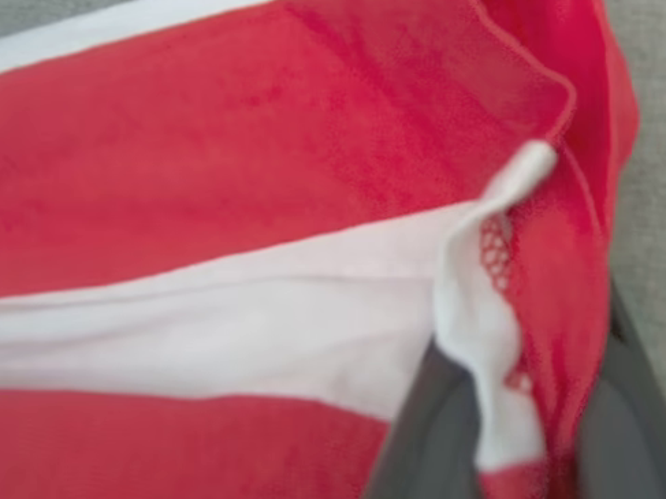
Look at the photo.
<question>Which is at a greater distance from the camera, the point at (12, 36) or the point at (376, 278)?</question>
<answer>The point at (12, 36)</answer>
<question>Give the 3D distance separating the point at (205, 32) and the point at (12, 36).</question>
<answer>4.6 centimeters</answer>
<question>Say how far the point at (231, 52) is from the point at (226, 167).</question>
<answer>2.2 centimeters</answer>
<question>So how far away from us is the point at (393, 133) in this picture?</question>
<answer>11.0 centimeters</answer>
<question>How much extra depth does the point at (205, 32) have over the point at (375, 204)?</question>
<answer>2.1 centimeters</answer>
